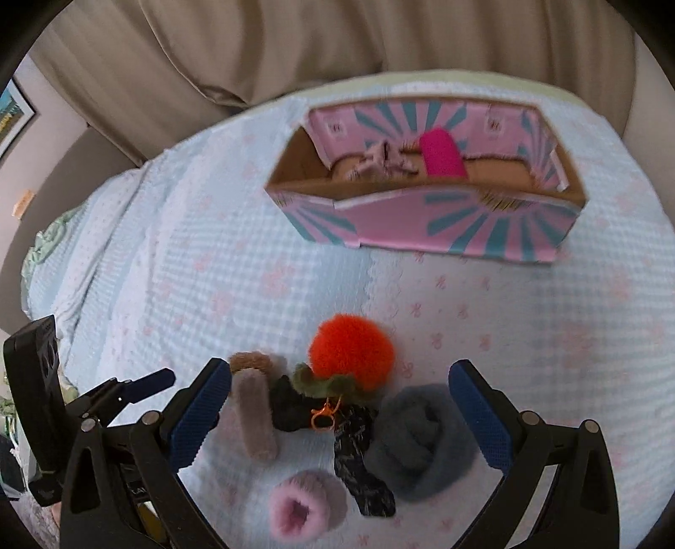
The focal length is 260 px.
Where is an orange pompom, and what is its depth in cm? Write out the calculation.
Location: (348, 343)
Opposite edges: (313, 340), (393, 362)
Span in the image = √((393 - 313)² + (362 - 340)²) = 83 px
True span ≈ 6.6 cm
Depth = focal length · true span / span in the image = 260 · 6.6 / 83 = 20.7 cm
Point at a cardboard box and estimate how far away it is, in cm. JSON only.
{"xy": [521, 199], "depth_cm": 14.5}
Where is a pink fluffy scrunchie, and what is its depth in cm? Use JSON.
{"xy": [298, 504], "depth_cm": 16.0}
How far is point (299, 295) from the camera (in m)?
0.270
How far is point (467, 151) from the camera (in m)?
0.261
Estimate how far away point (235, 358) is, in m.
0.225
